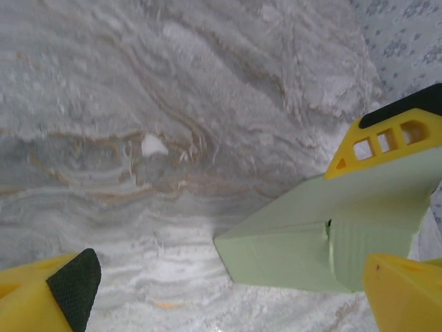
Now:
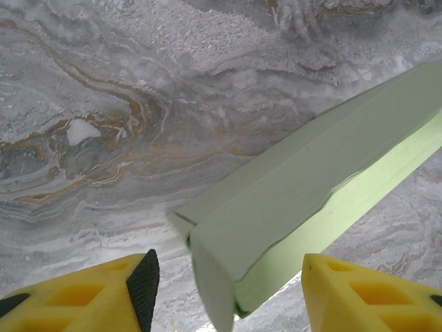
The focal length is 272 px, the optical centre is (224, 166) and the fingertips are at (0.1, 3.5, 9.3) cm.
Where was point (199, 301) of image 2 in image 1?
[233, 322]
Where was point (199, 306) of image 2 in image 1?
[232, 327]
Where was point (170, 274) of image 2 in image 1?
[210, 292]
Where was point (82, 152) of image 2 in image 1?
[151, 163]
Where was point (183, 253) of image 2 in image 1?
[222, 273]
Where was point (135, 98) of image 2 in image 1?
[196, 131]
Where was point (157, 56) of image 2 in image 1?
[213, 103]
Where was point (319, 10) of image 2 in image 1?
[306, 107]
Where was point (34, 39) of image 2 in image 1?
[126, 58]
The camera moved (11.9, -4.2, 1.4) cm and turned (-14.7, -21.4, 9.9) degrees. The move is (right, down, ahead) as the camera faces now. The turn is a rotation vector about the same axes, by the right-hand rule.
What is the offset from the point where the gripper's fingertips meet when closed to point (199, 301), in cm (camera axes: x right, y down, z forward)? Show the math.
Same point in image 1: (233, 322)
Lens distortion: small
Without the rotation = (233, 322) rotated by (14.7, 21.4, -9.9) degrees = (356, 237)
Parallax in x = 356 - 199 = 157 px
Pixels from centre = 356 - 224 = 132 px
Depth = (focal length · move right - pixels from centre · move ahead) / parallax = (272 · 11.9 - 132 · 1.4) / 157 = (3236.8 - 184.8) / 157 = 3052 / 157 = 19.4 cm
Right of the camera = (x - centre x) · depth / focal length = (199 - 224) · 19.4 / 272 = -1.8 cm
Down from the camera = (y - centre y) · depth / focal length = (301 - 166) · 19.4 / 272 = 9.6 cm
From the fingertips = (right, down, depth) - fingertips = (-1.8, 9.6, 19.4) - (0.1, 3.5, 9.3) = (-1.9, 6.1, 10.1) cm
Would closing now pinch that exact spot? no
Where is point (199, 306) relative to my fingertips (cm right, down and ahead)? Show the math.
Same point in image 1: (232, 327)
Lens distortion: small
Without the rotation = (232, 327) rotated by (14.7, 21.4, -9.9) degrees = (355, 242)
Parallax in x = 355 - 199 = 156 px
Pixels from centre = 355 - 224 = 131 px
Depth = (focal length · move right - pixels from centre · move ahead) / parallax = (272 · 11.9 - 131 · 1.4) / 156 = (3236.8 - 183.4) / 156 = 3053.4 / 156 = 19.6 cm
Right of the camera = (x - centre x) · depth / focal length = (199 - 224) · 19.6 / 272 = -1.8 cm
Down from the camera = (y - centre y) · depth / focal length = (306 - 166) · 19.6 / 272 = 10.1 cm
From the fingertips = (right, down, depth) - fingertips = (-1.8, 10.1, 19.6) - (0.1, 3.5, 9.3) = (-1.9, 6.6, 10.3) cm
Would closing now pinch that exact spot? no
